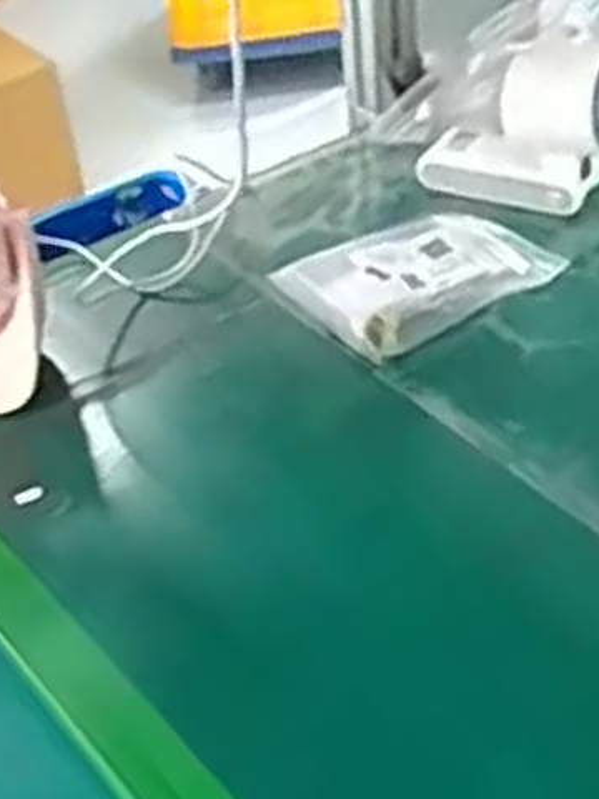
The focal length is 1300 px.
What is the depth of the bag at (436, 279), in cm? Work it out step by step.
Opposite edges: (268, 279), (568, 260)
Actual size ≈ 16.9 cm
Size in pixels = √((568 - 268)² + (279 - 260)²) = 301 px
Depth = focal length · actual size / size in pixels = 1300 · 16.9 / 301 = 73.0 cm
